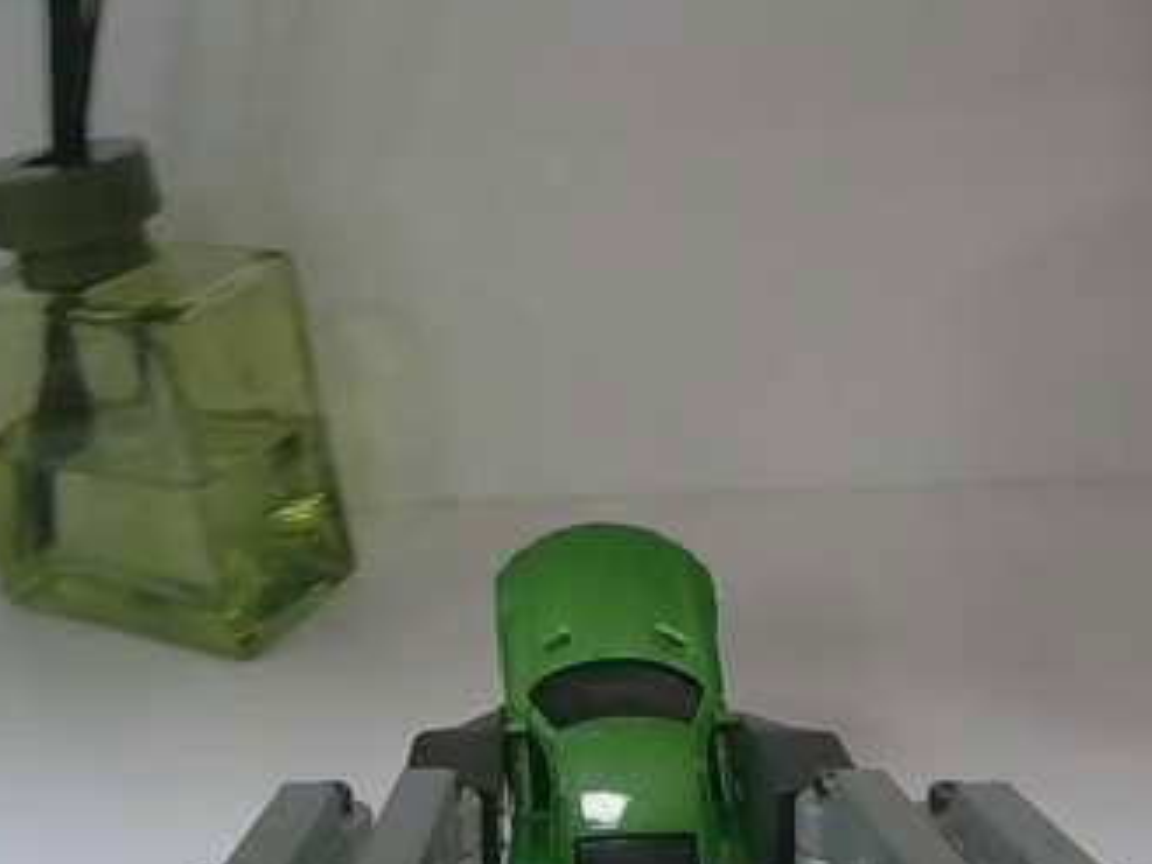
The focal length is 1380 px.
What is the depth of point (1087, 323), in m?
0.332
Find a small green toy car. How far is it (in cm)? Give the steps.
Pixel: (621, 725)
Opposite edges: (505, 709), (722, 700)
Span in the image = √((722 − 505)² + (709 − 700)²) = 217 px
Real span ≈ 3.4 cm
Depth = focal length × real span / span in the image = 1380 × 3.4 / 217 = 21.6 cm
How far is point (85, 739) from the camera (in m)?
0.307
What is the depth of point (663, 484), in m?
0.374
